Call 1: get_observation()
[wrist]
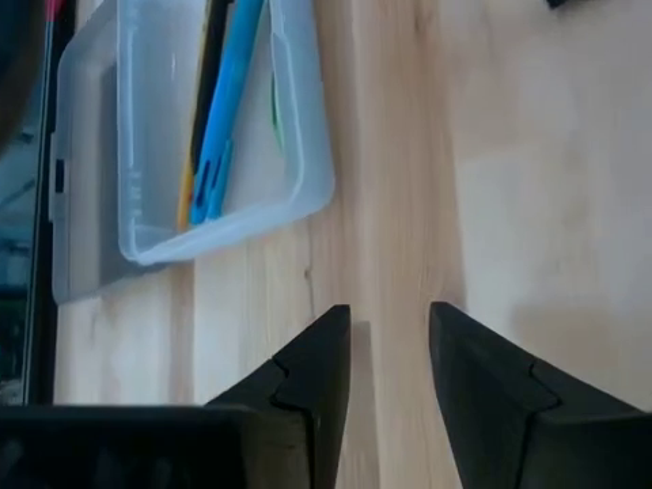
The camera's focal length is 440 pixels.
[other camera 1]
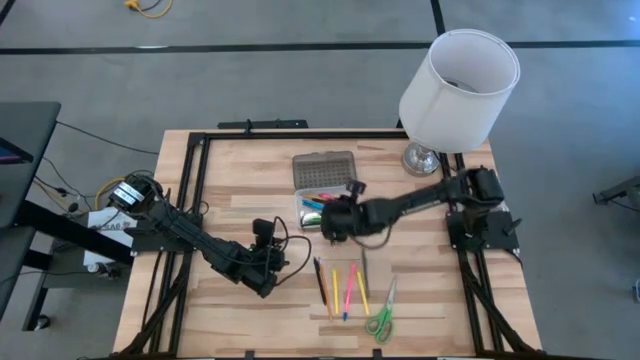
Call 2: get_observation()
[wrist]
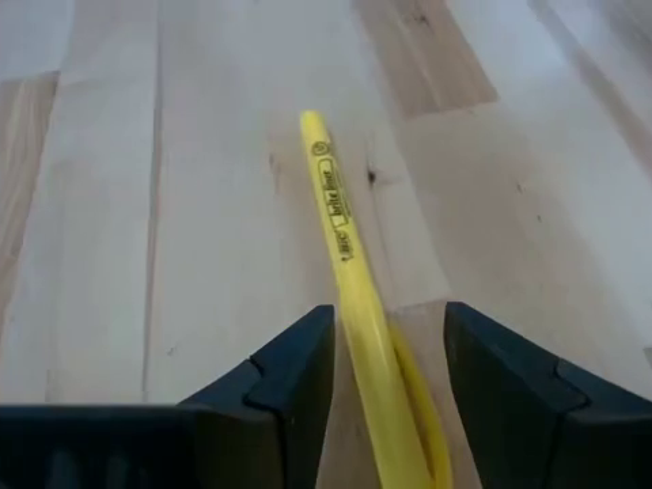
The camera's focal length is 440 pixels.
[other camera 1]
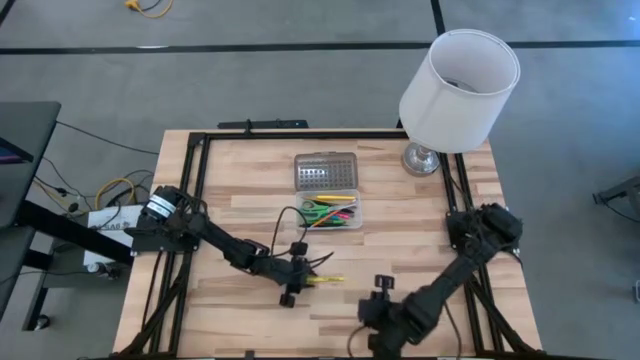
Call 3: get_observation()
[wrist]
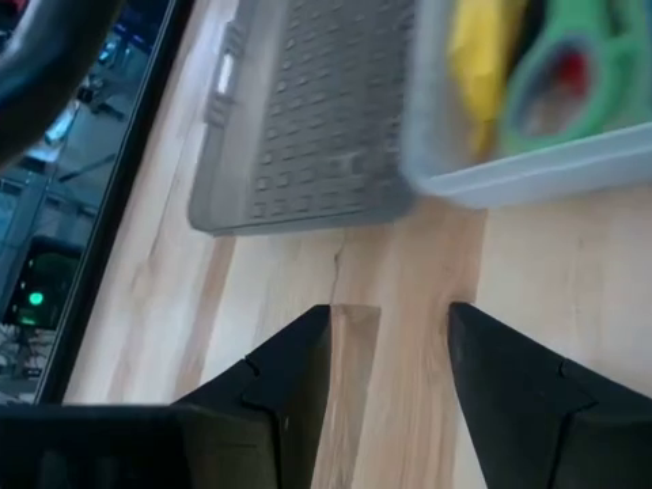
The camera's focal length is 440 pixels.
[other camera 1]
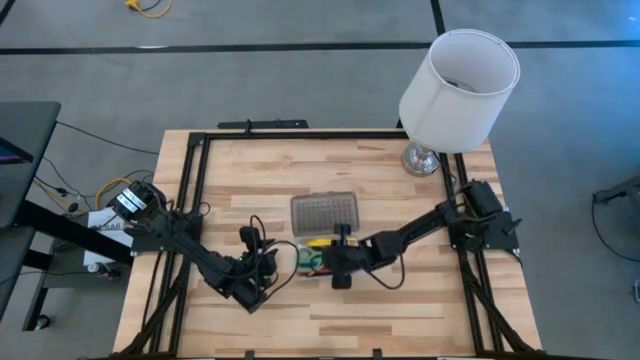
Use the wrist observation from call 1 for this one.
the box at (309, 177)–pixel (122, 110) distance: 16 cm
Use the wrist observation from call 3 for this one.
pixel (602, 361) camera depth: 13 cm
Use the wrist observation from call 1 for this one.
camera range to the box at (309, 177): 18 cm
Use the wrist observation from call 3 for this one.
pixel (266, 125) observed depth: 30 cm
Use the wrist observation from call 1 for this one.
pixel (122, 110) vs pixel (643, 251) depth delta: 15 cm
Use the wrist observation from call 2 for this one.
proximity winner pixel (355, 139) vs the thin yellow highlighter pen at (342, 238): The thin yellow highlighter pen at (342, 238)
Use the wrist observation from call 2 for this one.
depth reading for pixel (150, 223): 15 cm
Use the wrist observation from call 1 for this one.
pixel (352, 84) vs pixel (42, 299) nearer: Pixel (352, 84)
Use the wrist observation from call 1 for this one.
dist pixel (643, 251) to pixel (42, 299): 46 cm
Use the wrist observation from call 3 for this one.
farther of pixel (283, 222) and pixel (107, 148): Pixel (107, 148)
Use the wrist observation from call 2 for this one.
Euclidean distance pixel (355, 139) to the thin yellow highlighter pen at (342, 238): 5 cm
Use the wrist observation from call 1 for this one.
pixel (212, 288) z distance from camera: 26 cm
